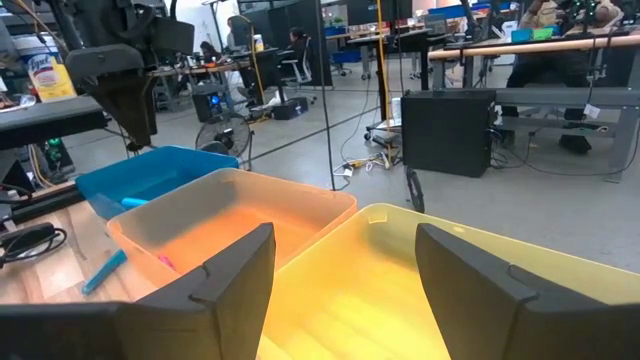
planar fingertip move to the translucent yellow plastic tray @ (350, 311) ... right by 2.0 cm, down by 16.0 cm
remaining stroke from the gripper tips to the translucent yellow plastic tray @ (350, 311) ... 14.1 cm
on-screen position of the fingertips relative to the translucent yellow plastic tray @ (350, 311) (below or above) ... above
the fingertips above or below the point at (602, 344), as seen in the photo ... above
